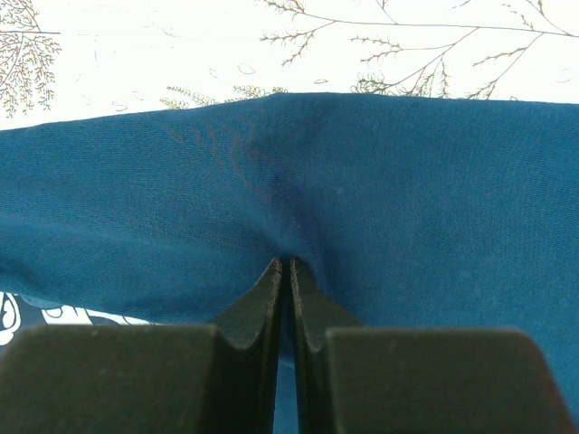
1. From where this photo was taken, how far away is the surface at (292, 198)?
About 140 millimetres.
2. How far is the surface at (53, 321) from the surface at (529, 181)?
About 225 millimetres.
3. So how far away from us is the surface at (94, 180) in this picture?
About 150 millimetres.
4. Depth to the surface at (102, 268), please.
About 158 millimetres.
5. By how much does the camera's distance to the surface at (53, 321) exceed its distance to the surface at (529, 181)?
About 60 millimetres.
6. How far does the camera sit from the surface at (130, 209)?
About 148 millimetres.
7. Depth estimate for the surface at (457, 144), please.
About 125 millimetres.
